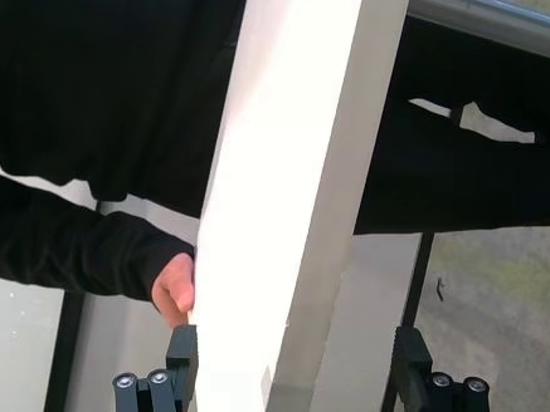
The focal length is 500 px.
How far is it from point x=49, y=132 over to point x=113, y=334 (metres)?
0.98
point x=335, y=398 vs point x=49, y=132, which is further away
point x=335, y=398
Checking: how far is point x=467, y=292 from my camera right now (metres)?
1.35
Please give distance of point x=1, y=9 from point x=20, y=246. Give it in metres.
0.25
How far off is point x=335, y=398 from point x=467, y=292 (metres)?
0.57
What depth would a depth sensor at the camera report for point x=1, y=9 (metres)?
0.48
